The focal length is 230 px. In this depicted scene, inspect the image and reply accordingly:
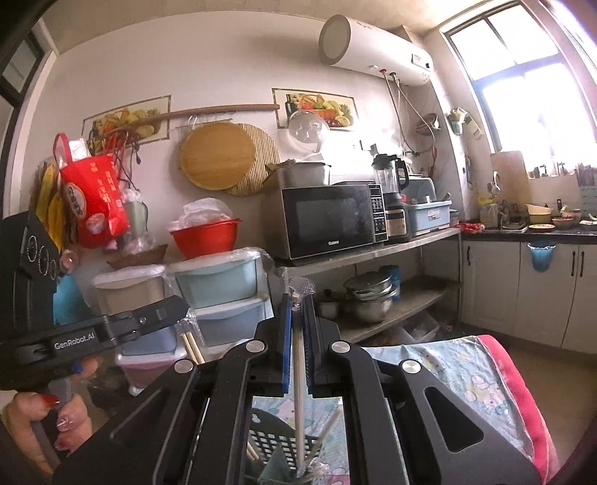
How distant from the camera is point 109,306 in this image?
0.62 m

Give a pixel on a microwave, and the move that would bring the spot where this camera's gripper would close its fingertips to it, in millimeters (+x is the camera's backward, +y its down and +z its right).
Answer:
(328, 220), offset (-728, -130, 121)

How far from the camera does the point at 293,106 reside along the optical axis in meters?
1.16

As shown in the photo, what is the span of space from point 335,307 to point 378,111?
1374 mm

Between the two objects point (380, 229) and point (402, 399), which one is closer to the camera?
point (402, 399)

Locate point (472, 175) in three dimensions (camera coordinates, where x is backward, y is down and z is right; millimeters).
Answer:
(-1384, -569, 1427)

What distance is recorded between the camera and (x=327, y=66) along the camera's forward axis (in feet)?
4.04

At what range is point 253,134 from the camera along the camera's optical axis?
3.501 ft

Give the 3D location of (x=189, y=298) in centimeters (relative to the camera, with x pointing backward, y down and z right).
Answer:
(-73.1, 18.5, -37.6)

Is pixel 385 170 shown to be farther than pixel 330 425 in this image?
Yes

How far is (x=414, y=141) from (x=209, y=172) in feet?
4.91

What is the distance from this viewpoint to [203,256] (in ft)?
2.34

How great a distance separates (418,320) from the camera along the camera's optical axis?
111.4 cm

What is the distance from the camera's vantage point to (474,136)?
50.34 inches

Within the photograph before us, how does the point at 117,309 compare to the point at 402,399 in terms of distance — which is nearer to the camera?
the point at 402,399

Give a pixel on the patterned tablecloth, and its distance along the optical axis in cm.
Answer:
(459, 377), 33.5 cm

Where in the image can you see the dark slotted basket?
(272, 444)

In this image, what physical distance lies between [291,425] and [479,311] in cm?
138.0

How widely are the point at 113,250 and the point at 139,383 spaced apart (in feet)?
2.00

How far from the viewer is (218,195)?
40.75 inches
